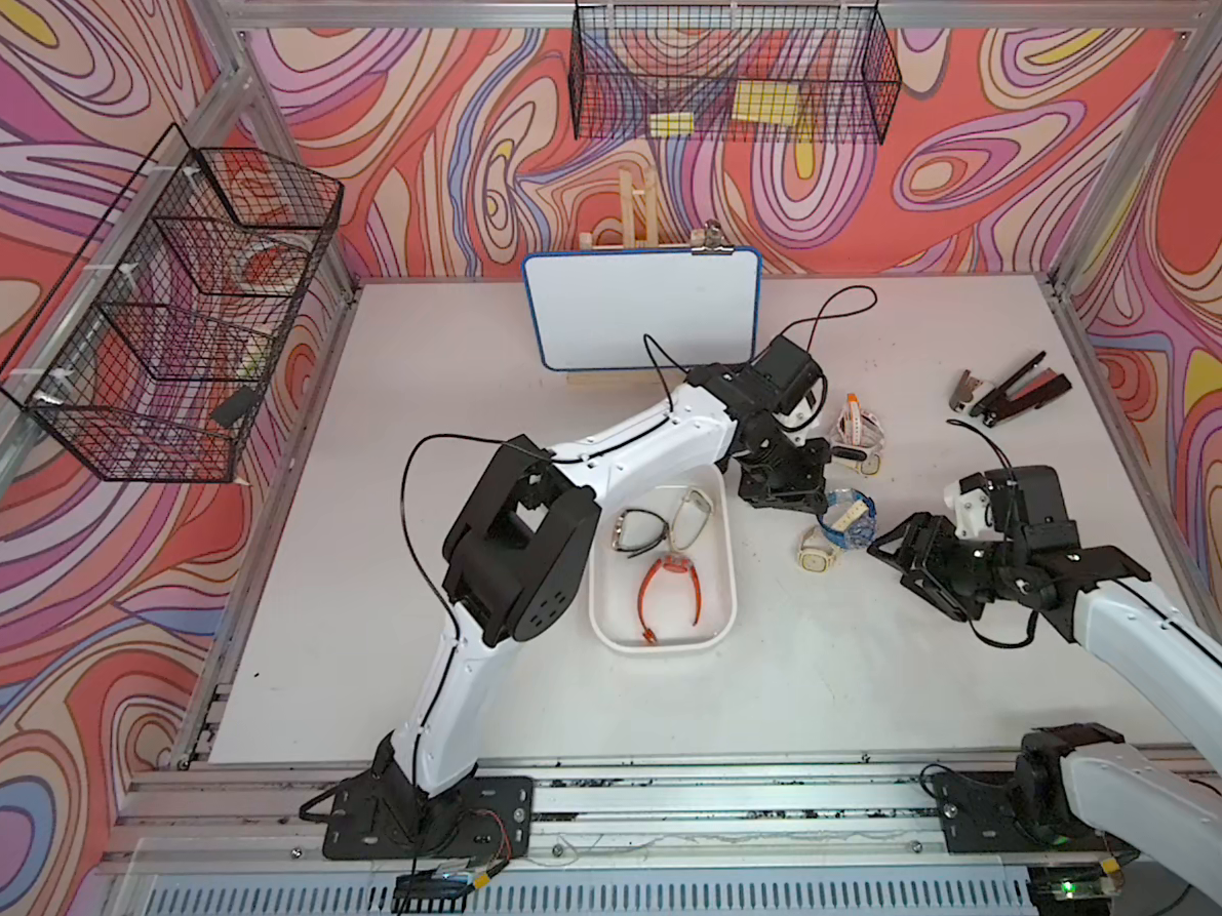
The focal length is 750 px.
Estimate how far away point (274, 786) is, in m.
0.784
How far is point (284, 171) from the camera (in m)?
0.847
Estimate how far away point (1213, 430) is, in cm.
92.2
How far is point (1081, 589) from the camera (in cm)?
59.5
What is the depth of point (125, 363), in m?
0.724
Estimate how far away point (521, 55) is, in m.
0.979
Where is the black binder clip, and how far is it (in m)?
(711, 246), 0.921 m
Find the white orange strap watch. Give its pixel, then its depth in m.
(855, 426), 0.987 m
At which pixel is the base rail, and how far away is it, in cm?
(215, 837), 74.4 cm
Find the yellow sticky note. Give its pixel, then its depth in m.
(764, 102), 0.911 m
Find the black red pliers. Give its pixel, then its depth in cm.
(1032, 384), 107.5 cm
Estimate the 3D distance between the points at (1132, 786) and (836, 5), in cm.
82.2
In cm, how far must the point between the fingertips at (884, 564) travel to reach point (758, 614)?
15.9
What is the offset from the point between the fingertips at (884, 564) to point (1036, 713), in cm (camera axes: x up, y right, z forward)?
-14.7, 15.1, -4.7
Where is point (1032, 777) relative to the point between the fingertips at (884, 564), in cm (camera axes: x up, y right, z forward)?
-13.3, 7.5, -19.5
